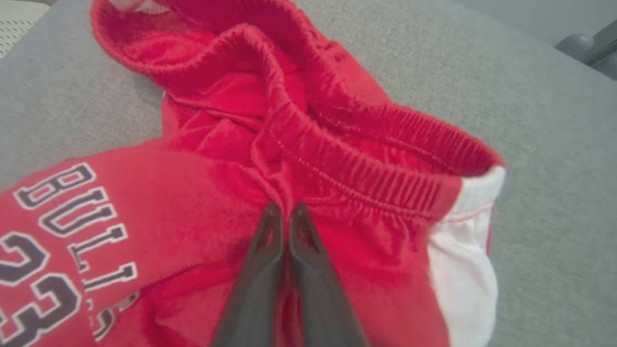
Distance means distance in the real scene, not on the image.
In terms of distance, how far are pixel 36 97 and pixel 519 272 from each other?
0.947 feet

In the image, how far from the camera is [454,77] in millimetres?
203

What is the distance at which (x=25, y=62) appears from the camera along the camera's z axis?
15.9 centimetres

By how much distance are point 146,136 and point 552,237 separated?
9.39 inches

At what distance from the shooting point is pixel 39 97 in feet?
0.485

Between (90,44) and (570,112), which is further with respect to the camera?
(570,112)

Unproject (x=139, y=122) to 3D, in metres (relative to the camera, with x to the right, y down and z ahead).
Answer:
(-0.094, -0.029, 0.150)

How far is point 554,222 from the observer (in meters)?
0.167

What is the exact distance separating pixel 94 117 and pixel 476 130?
22.9 centimetres

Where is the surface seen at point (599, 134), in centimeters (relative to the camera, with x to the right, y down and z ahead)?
(21.8, -3.0, 21.1)

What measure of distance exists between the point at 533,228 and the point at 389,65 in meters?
0.133

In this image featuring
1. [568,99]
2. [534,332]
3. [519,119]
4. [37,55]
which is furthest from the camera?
[568,99]

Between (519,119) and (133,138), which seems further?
(519,119)

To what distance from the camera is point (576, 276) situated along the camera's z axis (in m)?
0.156

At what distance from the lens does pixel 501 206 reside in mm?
164

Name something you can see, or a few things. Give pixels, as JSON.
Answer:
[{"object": "waistband", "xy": [359, 172]}, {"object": "garment", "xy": [174, 200]}]

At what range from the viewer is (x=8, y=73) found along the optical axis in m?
0.154

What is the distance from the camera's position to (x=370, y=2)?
226 mm
